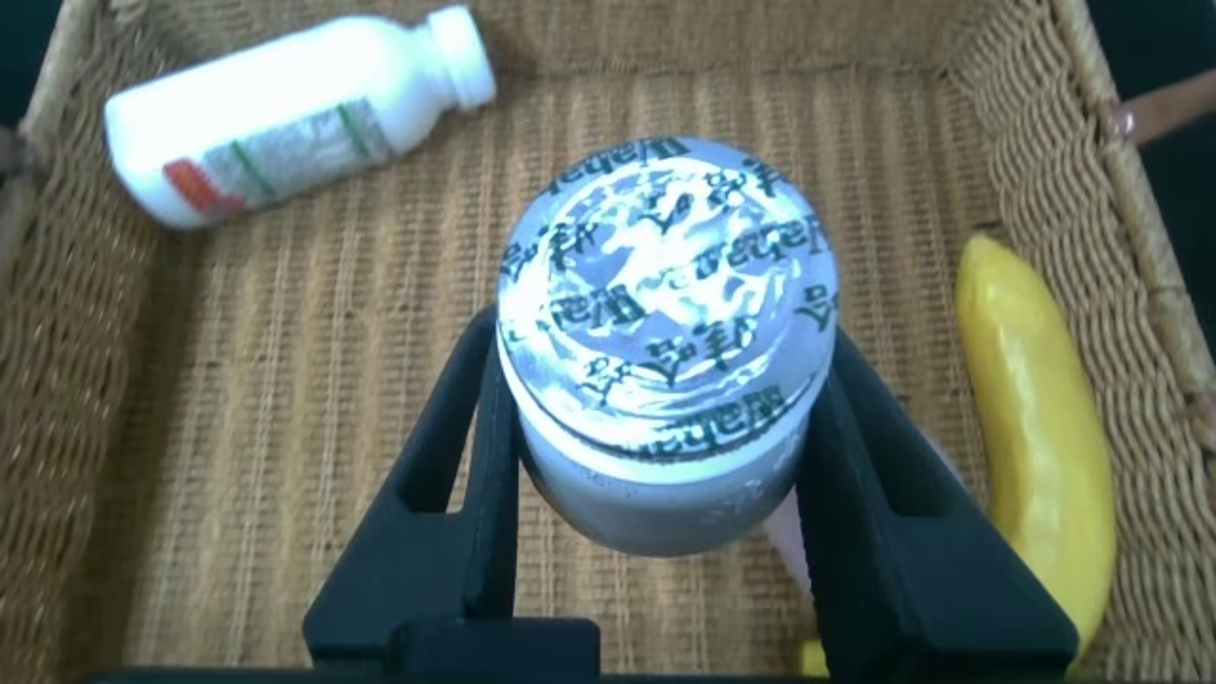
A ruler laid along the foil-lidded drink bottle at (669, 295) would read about 64 mm.
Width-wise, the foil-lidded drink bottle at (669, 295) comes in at 45 mm.
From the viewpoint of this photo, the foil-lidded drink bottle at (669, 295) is 82 mm away.
